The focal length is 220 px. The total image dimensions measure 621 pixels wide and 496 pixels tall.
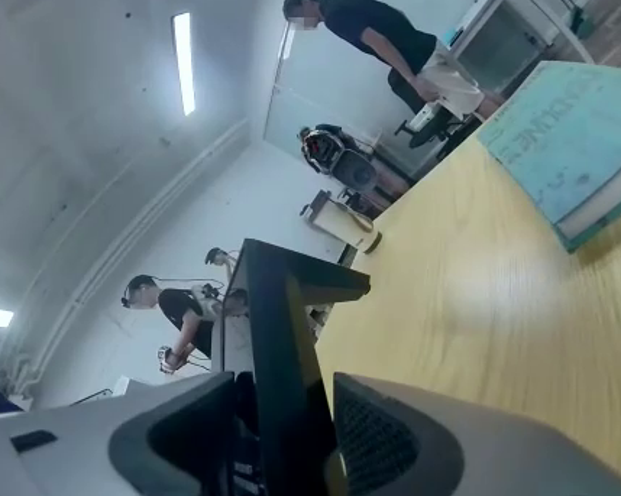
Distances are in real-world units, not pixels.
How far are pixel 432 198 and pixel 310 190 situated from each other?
3521 millimetres

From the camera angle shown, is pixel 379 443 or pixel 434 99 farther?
pixel 434 99

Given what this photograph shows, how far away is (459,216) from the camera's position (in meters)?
0.305

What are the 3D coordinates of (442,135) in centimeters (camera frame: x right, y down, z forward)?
(135.1, -115.6, 200.0)

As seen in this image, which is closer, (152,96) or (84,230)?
(84,230)

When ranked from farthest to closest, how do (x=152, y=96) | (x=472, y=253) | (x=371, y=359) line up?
1. (x=152, y=96)
2. (x=371, y=359)
3. (x=472, y=253)

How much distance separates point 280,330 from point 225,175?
3.859 meters

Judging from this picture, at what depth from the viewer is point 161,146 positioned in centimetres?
242.2

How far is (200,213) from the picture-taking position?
3124 millimetres

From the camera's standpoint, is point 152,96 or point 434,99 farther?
point 152,96

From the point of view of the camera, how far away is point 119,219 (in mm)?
2273

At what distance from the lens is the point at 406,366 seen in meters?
0.230

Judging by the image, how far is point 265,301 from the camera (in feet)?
0.362

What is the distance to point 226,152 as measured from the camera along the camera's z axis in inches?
140.37

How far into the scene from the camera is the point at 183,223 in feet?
9.794

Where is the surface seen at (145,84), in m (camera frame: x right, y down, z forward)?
(-2.020, -2.185, 2.018)

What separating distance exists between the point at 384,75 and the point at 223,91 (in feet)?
7.667

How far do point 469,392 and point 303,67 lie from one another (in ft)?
11.251

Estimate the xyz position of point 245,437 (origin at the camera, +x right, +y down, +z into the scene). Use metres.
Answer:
(-0.029, 0.092, 0.081)

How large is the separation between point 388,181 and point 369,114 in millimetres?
906

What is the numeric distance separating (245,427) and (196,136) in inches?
146.45

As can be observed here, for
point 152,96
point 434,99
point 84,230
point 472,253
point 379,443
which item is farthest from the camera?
point 152,96

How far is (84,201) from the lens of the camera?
6.275ft
